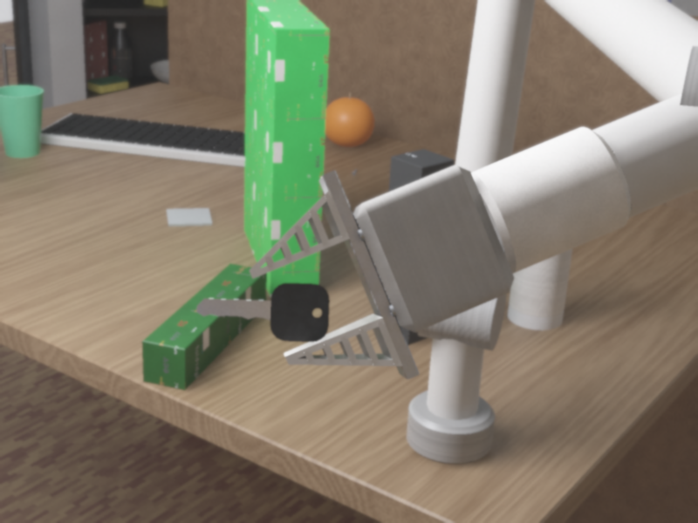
Under 0.87 m from the camera, the spot at (688,150)? Write 1 for yes and 0 for no.
1
Which of the key near (281,311) and the cup near (21,119) is at the front, depth-wise? Reply in plain English.
Closer: the key
What is the depth value of the tile near (188,217)? Give it in metres. Reply in plain English.
The tile near (188,217) sits about 1.35 m away.
Distance of the spot at (44,141) from the lens? Give it in metres. Reply in plain English.
1.61 m or so.
What depth does the camera see the spot at (466,444) at? Give it in metres. Reply in plain English.
It's 0.87 m away.
